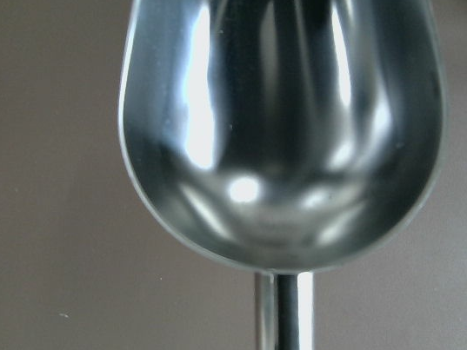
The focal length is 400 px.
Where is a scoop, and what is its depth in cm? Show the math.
Position in the image: (283, 118)
Edge pixels: (146, 204), (421, 204)
Apparent size = 421 - 146 = 275 px
Real size ≈ 11.6 cm
Distance = focal length · real size / apparent size = 400 · 11.6 / 275 = 16.9 cm
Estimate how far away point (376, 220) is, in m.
0.153
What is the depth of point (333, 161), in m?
0.162
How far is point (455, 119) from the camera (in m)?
0.301
